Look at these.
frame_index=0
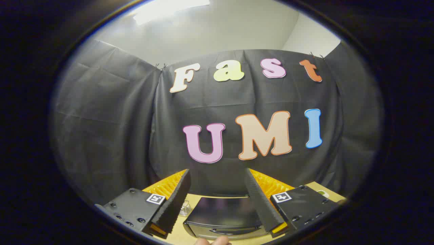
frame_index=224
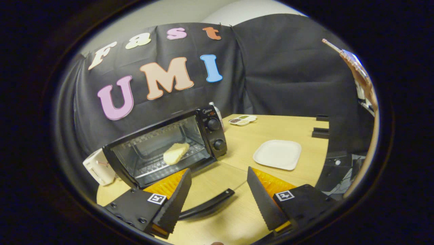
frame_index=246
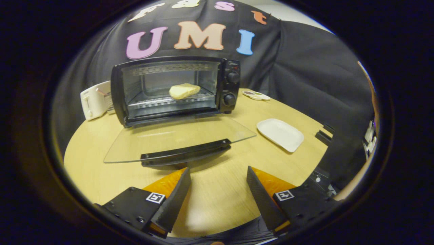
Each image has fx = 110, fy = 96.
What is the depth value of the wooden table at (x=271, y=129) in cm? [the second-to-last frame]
roughly 47.1 cm
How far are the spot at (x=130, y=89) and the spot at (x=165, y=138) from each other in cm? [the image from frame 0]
roughly 56.9 cm
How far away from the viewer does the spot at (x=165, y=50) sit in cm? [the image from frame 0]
roughly 83.6 cm
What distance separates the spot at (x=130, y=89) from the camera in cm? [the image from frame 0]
roughly 65.1 cm
